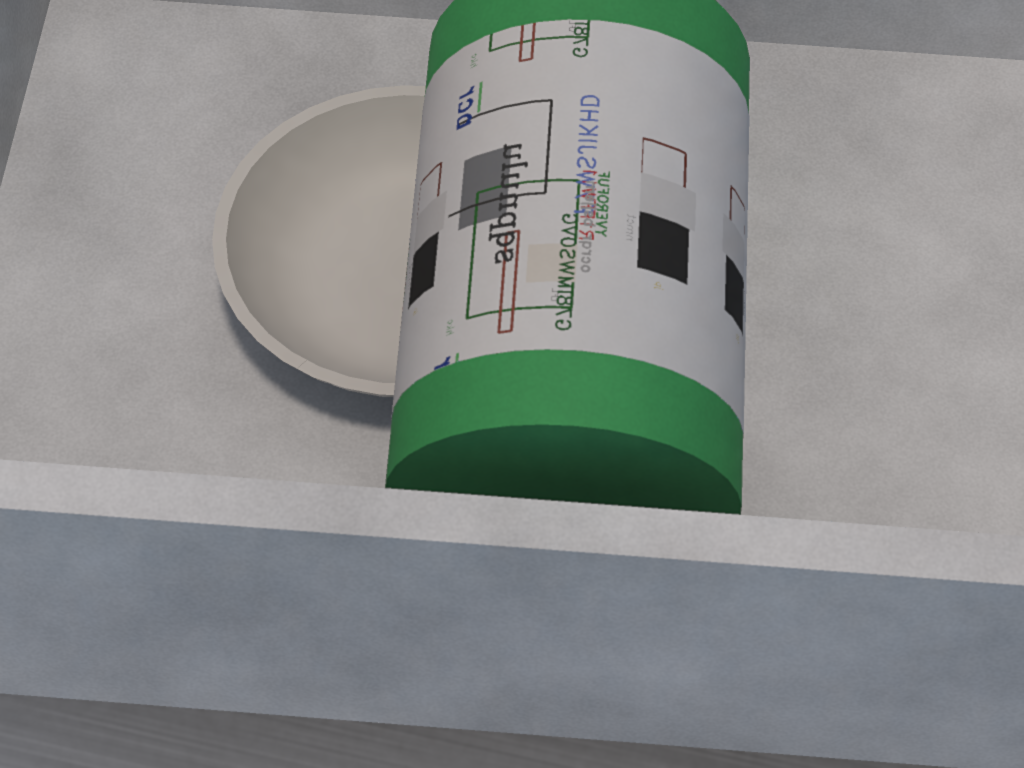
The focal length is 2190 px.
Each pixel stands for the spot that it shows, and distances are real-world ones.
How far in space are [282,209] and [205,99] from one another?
0.156 feet

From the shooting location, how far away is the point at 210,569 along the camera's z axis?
394 mm

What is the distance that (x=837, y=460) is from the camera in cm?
47.6

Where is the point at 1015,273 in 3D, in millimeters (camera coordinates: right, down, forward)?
(116, -25, 505)

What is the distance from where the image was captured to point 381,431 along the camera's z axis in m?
0.478

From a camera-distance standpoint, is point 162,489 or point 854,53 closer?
point 162,489

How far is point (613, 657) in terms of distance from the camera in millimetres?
411

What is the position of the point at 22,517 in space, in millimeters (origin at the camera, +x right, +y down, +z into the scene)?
(-86, 23, 384)

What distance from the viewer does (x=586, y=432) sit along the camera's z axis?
0.385 meters

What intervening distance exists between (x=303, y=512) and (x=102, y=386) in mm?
116

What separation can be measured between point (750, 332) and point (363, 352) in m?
0.087

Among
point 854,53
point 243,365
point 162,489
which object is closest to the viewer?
point 162,489

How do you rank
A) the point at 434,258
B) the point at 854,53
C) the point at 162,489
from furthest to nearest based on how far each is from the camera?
the point at 854,53 > the point at 434,258 > the point at 162,489

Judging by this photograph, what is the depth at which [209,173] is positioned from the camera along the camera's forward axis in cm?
51.7

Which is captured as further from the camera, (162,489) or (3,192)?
(3,192)

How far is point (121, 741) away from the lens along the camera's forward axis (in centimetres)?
43.9

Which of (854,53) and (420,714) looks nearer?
(420,714)

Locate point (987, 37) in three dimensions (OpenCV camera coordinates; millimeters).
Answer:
(116, -85, 537)

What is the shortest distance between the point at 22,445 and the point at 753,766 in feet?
0.559

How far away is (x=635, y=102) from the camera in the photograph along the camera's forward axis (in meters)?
0.417

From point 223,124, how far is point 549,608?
0.596ft

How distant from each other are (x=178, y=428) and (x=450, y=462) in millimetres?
99

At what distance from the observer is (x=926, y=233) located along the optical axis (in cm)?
51.1
